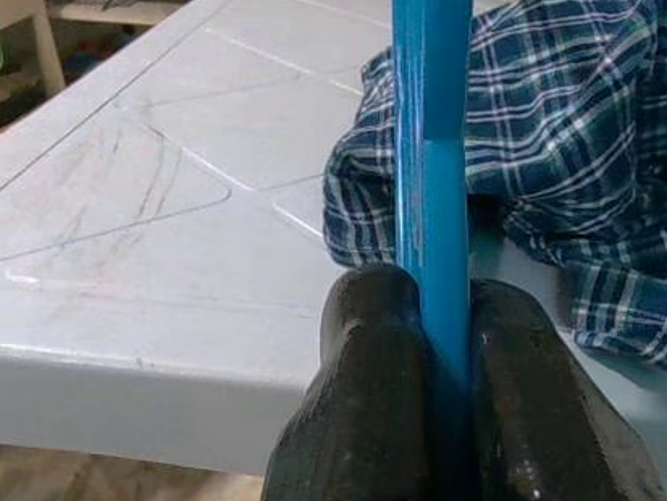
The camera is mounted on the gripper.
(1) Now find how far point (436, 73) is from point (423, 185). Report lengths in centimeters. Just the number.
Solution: 1.3
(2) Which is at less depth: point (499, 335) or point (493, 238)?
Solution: point (499, 335)
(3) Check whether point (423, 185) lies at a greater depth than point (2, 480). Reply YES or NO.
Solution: NO.
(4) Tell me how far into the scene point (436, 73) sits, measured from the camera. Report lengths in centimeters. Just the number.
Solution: 7.8
